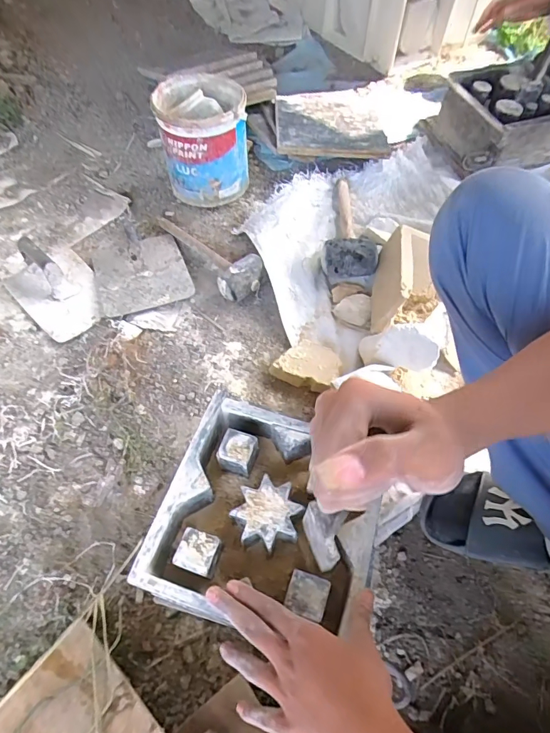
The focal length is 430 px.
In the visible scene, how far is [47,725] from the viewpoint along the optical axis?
0.44 meters

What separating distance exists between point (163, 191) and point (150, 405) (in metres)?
0.53

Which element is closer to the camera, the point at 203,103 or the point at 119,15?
the point at 203,103

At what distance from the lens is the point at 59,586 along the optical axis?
55.0 centimetres

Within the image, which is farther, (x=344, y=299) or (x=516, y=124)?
(x=516, y=124)

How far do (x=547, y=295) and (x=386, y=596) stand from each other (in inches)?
15.93

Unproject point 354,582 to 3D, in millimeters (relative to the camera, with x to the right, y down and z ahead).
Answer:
(80, 216, 434)

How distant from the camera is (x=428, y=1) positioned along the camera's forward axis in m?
1.09

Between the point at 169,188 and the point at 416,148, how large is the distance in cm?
56.3

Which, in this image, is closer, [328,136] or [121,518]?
[121,518]

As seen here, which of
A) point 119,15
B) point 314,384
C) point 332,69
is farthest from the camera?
point 119,15

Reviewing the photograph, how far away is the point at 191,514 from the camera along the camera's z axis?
512 millimetres

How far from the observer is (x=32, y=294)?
2.660 feet

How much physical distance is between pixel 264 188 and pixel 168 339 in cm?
43.1

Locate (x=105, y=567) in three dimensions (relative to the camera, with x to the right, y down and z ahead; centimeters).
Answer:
(-22.1, 26.2, 56.6)

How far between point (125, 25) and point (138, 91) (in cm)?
37.1

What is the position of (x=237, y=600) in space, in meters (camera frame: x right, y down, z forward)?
(-0.036, 0.224, 0.415)

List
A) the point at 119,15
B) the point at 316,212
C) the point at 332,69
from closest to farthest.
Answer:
the point at 316,212
the point at 332,69
the point at 119,15

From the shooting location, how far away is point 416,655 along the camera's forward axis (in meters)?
0.52

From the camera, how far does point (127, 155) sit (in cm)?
103.3

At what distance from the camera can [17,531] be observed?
58.8 cm

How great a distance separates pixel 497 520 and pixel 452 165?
82.1 cm

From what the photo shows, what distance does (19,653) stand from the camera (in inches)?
20.24
